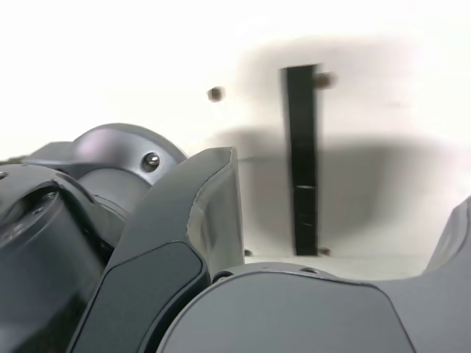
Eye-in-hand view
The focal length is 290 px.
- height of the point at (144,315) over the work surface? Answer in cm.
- 13.9 cm.
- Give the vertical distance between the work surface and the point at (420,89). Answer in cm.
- 0.0 cm.
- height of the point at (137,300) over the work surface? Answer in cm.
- 13.6 cm.
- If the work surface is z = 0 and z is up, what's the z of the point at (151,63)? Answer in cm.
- 0.0 cm.
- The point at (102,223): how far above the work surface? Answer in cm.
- 7.6 cm.
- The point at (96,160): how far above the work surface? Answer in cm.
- 2.4 cm.
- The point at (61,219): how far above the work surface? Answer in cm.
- 9.1 cm.
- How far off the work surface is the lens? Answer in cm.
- 17.2 cm.
